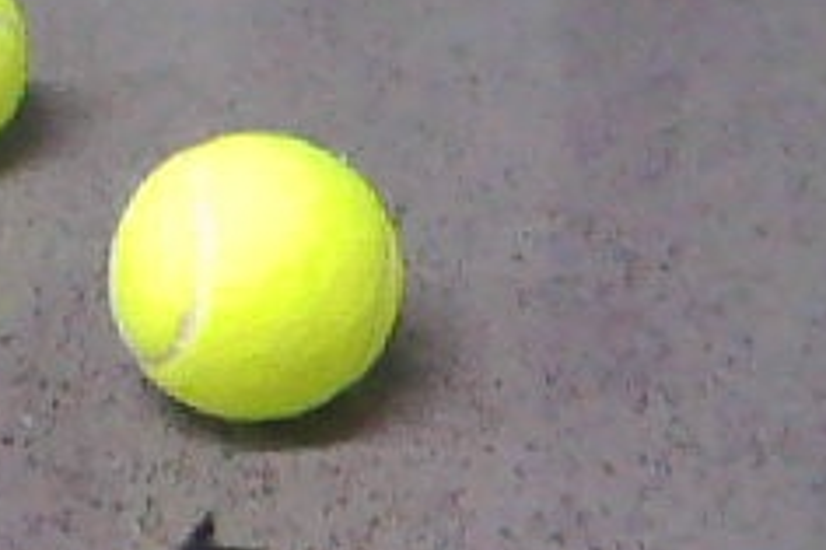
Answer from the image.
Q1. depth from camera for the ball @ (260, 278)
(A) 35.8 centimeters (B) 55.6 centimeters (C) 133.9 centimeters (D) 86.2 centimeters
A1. (A) 35.8 centimeters

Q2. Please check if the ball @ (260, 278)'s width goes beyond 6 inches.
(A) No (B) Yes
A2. (A) No

